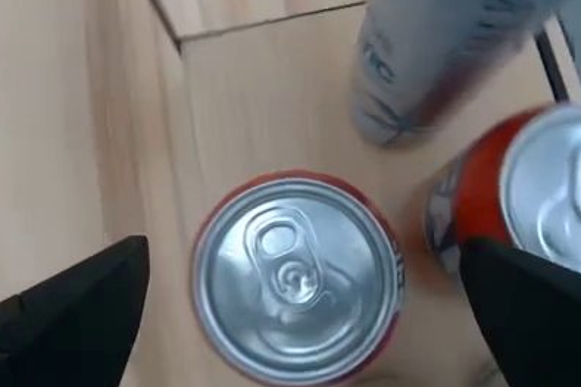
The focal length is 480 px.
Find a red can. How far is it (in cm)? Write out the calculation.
Position in the image: (297, 277)
Edges: (193, 280), (403, 280)
Size in pixels = 403 − 193 = 210 px
Actual size ≈ 5.8 cm
Distance = focal length × actual size ÷ size in pixels = 480 × 5.8 ÷ 210 = 13.3 cm
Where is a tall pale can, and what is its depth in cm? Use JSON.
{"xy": [446, 36], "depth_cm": 13.4}
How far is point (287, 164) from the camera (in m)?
0.259
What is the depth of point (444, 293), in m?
0.239
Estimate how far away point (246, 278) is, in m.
0.128
